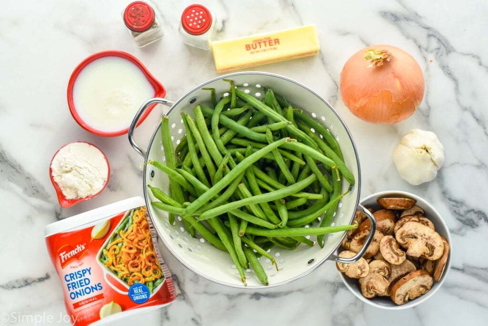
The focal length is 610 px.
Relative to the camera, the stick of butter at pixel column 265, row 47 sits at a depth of 71 cm.
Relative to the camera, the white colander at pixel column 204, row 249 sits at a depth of 68 cm.
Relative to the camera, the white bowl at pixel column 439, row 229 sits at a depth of 69 cm.
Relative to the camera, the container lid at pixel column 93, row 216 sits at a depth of 66 cm.
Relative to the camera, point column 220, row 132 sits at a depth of 67 cm.
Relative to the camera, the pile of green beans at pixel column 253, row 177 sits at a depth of 66 cm.
